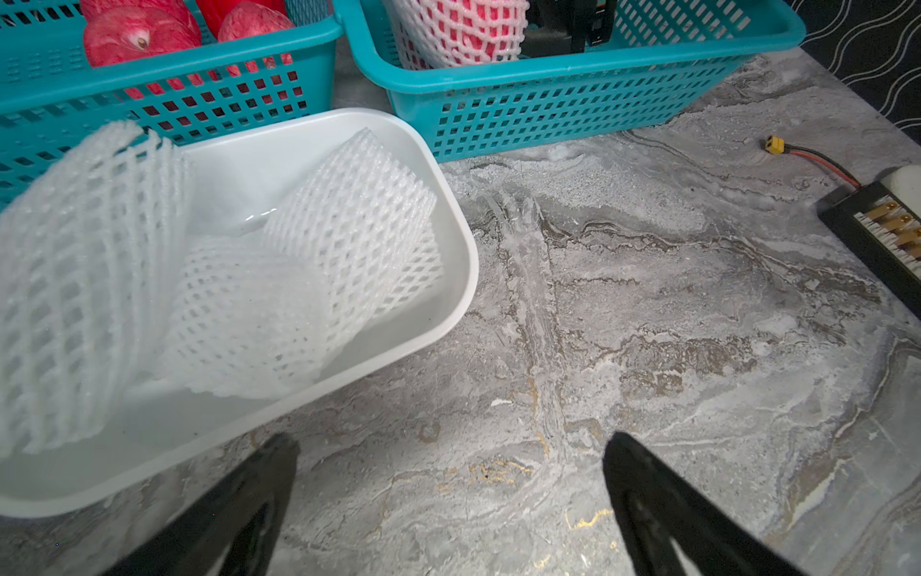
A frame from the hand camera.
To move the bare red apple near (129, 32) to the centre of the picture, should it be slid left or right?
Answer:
Right
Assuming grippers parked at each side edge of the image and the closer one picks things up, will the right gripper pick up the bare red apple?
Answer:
No
